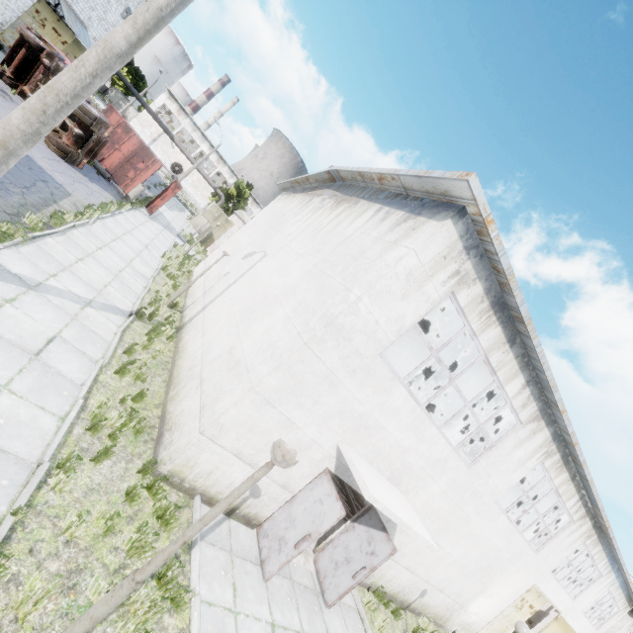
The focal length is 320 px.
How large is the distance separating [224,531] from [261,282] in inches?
262

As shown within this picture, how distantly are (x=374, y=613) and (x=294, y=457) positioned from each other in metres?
9.65

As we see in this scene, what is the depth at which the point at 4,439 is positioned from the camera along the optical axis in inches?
175

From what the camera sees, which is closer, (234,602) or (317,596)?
(234,602)

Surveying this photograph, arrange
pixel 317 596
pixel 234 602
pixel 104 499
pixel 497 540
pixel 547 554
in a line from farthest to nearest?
pixel 547 554, pixel 497 540, pixel 317 596, pixel 234 602, pixel 104 499

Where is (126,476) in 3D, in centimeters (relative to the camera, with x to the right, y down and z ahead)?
(-341, 286, 566)

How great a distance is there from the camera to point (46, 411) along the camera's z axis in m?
5.28

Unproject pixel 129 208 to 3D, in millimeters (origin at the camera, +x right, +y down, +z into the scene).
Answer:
(-11029, -6373, 18625)

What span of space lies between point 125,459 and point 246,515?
3.07 m

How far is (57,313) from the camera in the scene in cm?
723

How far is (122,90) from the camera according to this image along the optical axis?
6788cm

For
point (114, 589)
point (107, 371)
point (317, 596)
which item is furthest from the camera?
point (317, 596)

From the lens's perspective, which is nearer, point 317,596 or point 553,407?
point 317,596

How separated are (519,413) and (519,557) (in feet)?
26.7

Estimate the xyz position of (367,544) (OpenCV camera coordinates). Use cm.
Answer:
(129, 579, 803)

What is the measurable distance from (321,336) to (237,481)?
12.1ft

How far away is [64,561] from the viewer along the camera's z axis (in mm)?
4023

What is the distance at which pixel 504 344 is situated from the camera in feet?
25.7

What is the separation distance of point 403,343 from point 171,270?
1758 cm

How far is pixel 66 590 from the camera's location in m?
3.83

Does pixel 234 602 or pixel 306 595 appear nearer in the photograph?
pixel 234 602

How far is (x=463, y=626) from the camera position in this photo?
13570 mm

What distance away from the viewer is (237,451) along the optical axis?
654 cm
